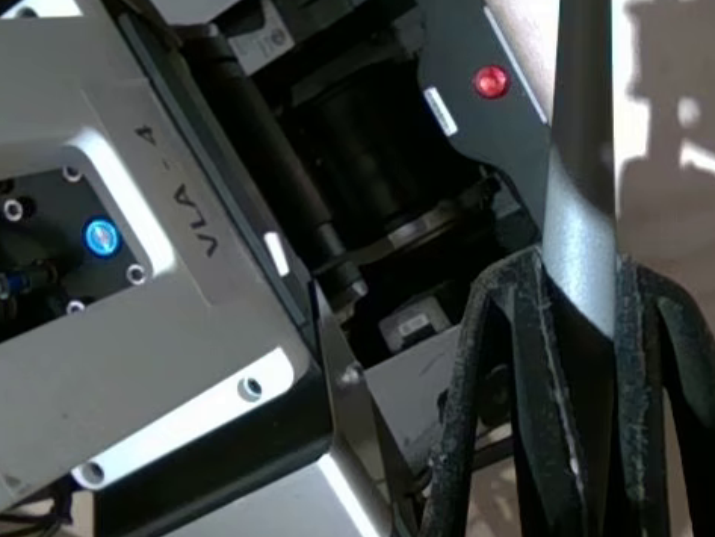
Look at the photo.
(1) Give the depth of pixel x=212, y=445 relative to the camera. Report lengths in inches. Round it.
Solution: Approximately 18 in.
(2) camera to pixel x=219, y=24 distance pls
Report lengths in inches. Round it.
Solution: Approximately 35 in.
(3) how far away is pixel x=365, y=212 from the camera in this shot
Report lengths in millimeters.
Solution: Approximately 900 mm.
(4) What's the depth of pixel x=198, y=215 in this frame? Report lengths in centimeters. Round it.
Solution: Approximately 43 cm.
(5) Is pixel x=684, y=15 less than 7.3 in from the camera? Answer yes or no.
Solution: No.
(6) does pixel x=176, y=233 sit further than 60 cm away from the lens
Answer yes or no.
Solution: No.
